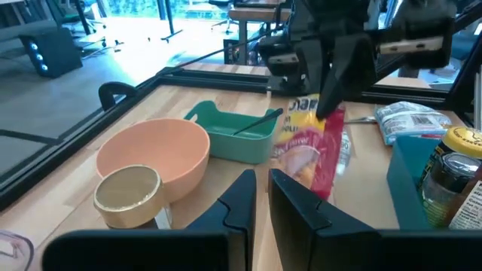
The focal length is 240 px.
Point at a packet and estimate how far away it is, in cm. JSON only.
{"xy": [306, 146], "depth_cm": 21.2}
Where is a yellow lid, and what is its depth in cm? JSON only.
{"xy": [462, 138], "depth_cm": 27.1}
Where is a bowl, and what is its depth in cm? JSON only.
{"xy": [163, 144], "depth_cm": 39.3}
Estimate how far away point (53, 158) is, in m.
0.405
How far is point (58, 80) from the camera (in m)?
2.935
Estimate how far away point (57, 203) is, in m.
0.348
